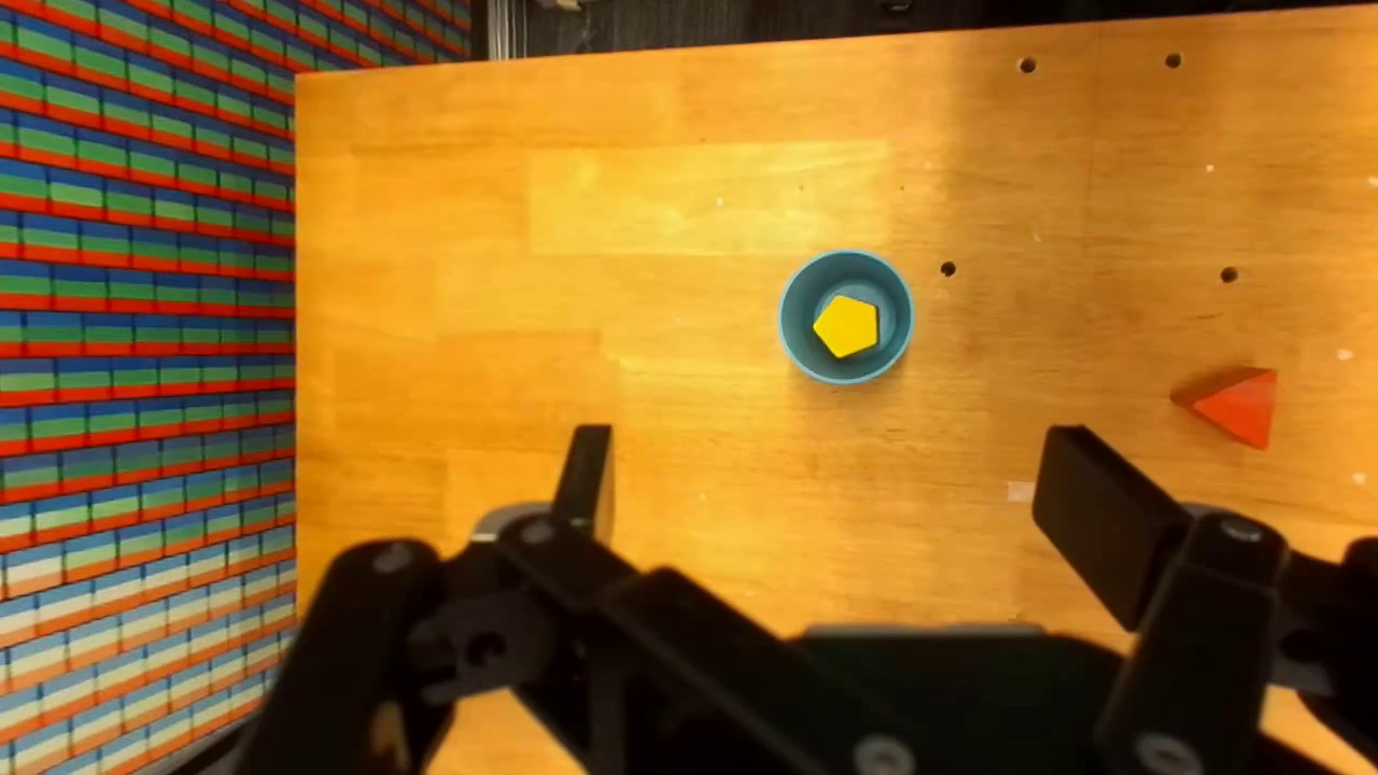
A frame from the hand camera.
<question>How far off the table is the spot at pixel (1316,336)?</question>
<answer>about 0.0 cm</answer>
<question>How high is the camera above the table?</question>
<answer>about 54.9 cm</answer>
